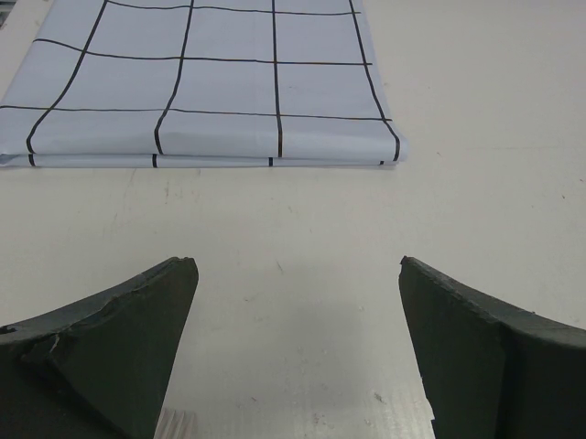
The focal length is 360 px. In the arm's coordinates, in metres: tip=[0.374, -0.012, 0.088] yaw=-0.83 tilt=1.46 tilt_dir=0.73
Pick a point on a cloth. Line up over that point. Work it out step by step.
Cloth: at (124, 82)
Where the gripper would land: (286, 320)
Gap right in the picture ≈ -0.140 m
Gap up in the picture ≈ 0.195 m
Picture right, in the arm's axes = (cos(yaw), sin(yaw)) = (cos(-0.83), sin(-0.83)) = (0.675, -0.738)
Picture up, in the arm's axes = (-sin(yaw), cos(yaw)) = (0.738, 0.675)
Move = gap right × picture right + gap up × picture up = -0.140 × (0.675, -0.738) + 0.195 × (0.738, 0.675) = (0.049, 0.235) m
Goal = tip + move = (0.374, -0.012) + (0.049, 0.235) = (0.423, 0.223) m
Length of the move = √(0.049² + 0.235²) = 0.240 m
Lined up to begin with (within 0.02 m)? 0.240 ≥ 0.02, so no
